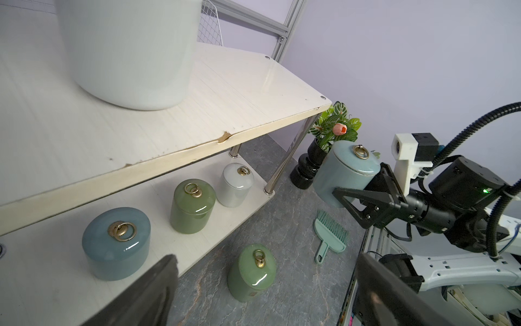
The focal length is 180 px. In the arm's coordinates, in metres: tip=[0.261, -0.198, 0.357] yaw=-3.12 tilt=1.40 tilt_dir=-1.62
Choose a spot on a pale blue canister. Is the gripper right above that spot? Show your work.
Pale blue canister: at (116, 234)
Spot straight below the gripper: (263, 264)
Offset right in the image: about -0.132 m
Offset up in the image: about 0.091 m
Image right, in the arm's axes = (cos(yaw), sin(yaw)) = (cos(-3.12), sin(-3.12)) = (-1.000, -0.022)
Image up, in the arm's axes = (-sin(yaw), cos(yaw)) = (0.022, -1.000)
Move = offset right * image right + offset up * image up = -0.132 * (-1.000, -0.022) + 0.091 * (0.022, -1.000) = (0.134, -0.088) m
Target = tip + move = (0.261, -0.198) + (0.134, -0.088) = (0.395, -0.286) m
Distance to move = sqrt(0.134^2 + (-0.088)^2) = 0.160 m
Lined up (within 0.02 m)? 0.160 >= 0.02, so no
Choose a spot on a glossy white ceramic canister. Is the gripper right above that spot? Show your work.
Glossy white ceramic canister: at (129, 41)
Spot straight below the gripper: (263, 264)
Offset right in the image: about -0.100 m
Offset up in the image: about 0.072 m
Image right, in the arm's axes = (cos(yaw), sin(yaw)) = (cos(-3.12), sin(-3.12)) = (-1.000, -0.022)
Image up, in the arm's axes = (-sin(yaw), cos(yaw)) = (0.022, -1.000)
Move = offset right * image right + offset up * image up = -0.100 * (-1.000, -0.022) + 0.072 * (0.022, -1.000) = (0.102, -0.070) m
Target = tip + move = (0.261, -0.198) + (0.102, -0.070) = (0.363, -0.268) m
Distance to move = sqrt(0.102^2 + (-0.070)^2) = 0.124 m
Lined up (within 0.02 m)? 0.124 >= 0.02, so no
